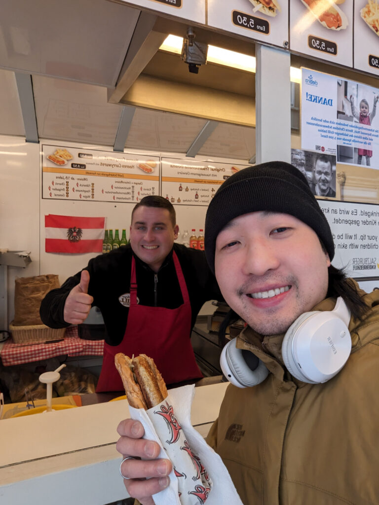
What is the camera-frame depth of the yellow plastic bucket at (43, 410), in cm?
135.1
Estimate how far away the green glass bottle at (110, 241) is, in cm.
381.1
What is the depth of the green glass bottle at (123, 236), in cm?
387.7
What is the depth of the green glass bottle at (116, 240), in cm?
384.2
